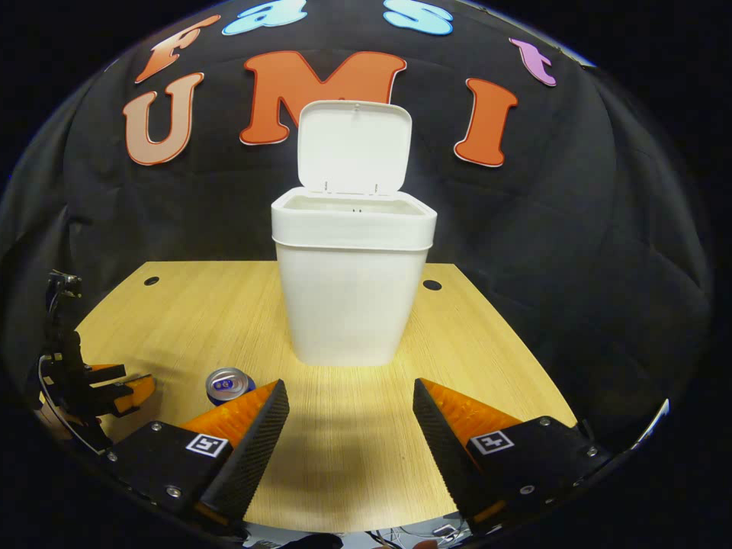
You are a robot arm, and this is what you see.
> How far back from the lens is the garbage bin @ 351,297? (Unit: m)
I'd estimate 0.299 m.
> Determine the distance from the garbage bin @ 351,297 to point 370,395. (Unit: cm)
Around 17.6 cm, point to point.
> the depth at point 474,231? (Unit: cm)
The camera is 66.2 cm from point 474,231.
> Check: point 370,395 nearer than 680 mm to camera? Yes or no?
Yes
